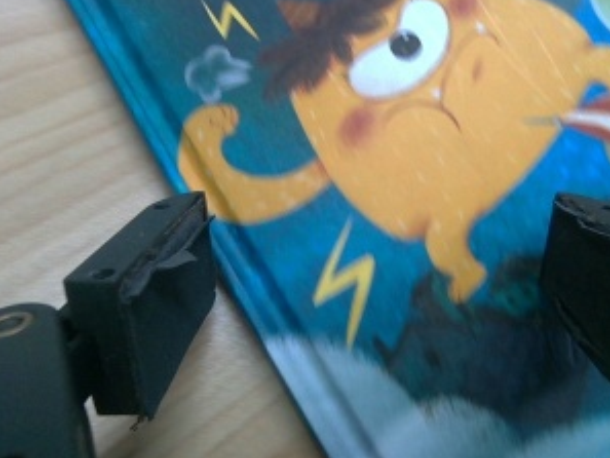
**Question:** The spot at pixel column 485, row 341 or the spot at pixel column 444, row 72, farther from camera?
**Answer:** spot at pixel column 444, row 72

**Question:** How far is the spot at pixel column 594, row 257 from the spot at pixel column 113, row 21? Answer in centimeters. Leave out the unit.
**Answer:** 13.5

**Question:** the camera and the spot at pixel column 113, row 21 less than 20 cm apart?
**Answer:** yes

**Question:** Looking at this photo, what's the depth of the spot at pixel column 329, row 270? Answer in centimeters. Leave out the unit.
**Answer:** 9.6

